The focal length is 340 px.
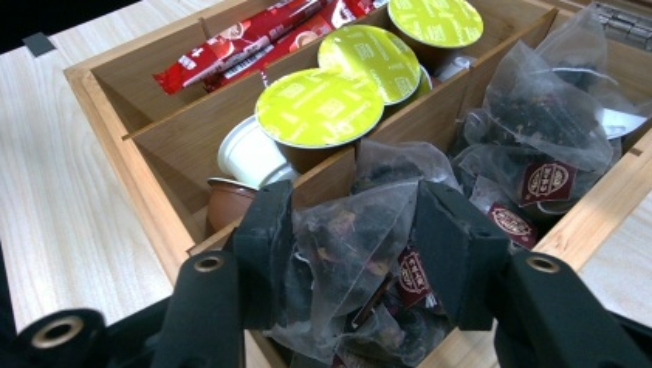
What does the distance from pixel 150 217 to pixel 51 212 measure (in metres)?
0.154

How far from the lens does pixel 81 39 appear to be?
0.349 meters

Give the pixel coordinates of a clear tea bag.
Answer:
[353, 246]

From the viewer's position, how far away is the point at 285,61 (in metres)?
0.169

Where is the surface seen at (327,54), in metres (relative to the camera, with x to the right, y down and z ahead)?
(0.001, -0.065, 0.168)

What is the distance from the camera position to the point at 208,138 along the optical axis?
0.167 metres

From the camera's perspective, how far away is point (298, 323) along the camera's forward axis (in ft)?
0.385

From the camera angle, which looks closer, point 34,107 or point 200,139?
point 200,139

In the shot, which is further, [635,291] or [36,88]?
[36,88]

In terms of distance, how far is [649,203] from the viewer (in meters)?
0.190

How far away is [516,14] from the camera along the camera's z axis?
18.8 cm

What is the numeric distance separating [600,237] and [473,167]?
66 millimetres

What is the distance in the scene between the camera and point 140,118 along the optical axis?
207mm

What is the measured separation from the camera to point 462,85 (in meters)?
0.155

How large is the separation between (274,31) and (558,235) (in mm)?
164

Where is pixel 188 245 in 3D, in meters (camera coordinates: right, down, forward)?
(-0.046, 0.020, 0.111)

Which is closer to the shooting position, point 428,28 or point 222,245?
point 222,245

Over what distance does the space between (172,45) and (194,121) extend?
71 millimetres
